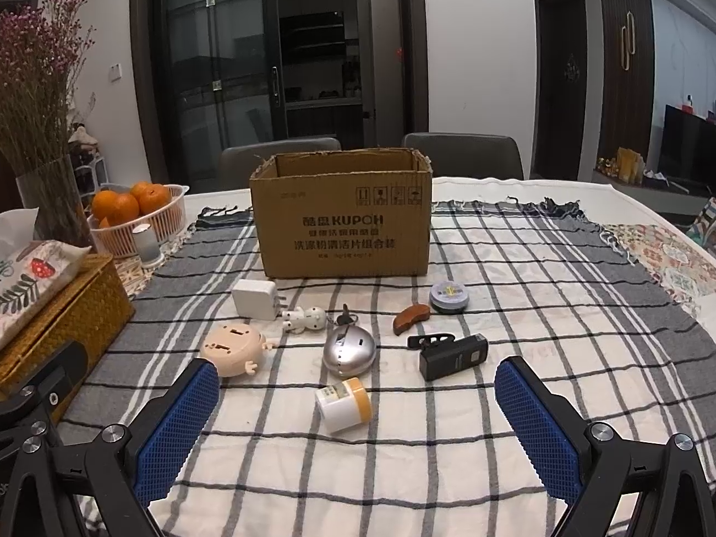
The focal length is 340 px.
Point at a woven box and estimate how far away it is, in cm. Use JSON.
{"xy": [91, 310], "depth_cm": 33.2}
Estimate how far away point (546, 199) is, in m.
0.73
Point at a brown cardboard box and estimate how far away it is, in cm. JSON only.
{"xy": [351, 213], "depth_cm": 42.3}
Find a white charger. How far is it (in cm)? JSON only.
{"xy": [256, 300], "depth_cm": 39.7}
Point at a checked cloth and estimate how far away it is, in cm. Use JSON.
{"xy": [425, 501], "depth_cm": 20.8}
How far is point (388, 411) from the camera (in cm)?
28.8
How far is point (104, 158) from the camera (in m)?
1.60
